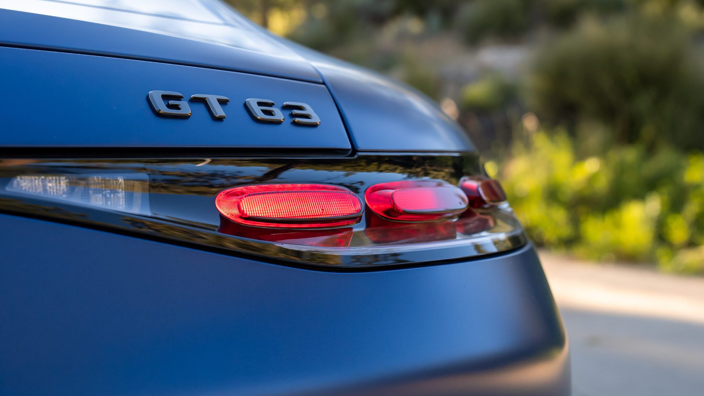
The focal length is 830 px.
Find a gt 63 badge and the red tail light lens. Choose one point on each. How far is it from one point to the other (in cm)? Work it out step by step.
Gt 63 badge: at (216, 110), depth ≈ 68.3 cm
Red tail light lens: at (290, 205), depth ≈ 68.6 cm
Difference in the image plane ≈ 9.9 cm
Depth difference = 68.6 − 68.3 = 0.3 cm
Total distance = √(difference in the image plane² + depth difference²) = √(9.9² + 0.3²) = 9.9 cm
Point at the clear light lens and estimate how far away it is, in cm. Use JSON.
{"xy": [89, 189], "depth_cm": 62.7}
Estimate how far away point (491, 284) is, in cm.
74.1
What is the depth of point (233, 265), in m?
0.652
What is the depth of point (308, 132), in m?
0.720
